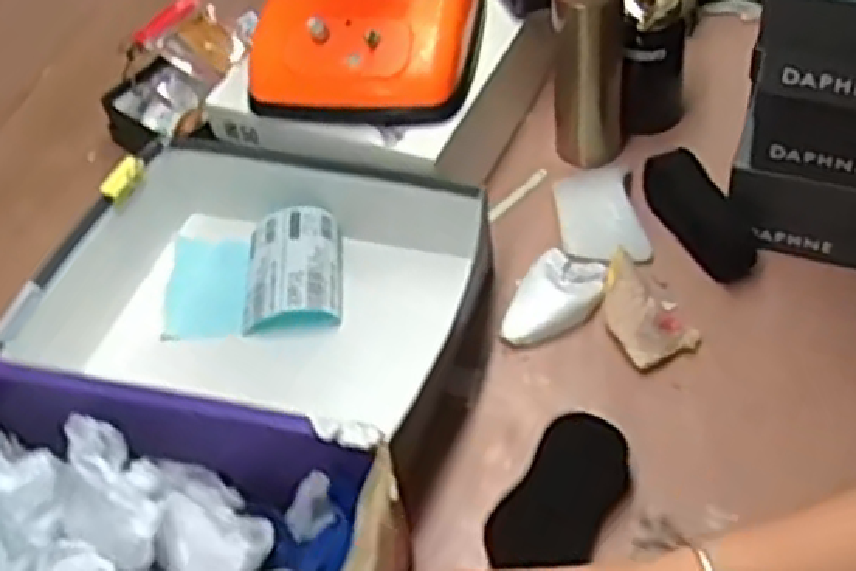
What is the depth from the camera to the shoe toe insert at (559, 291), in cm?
83.3
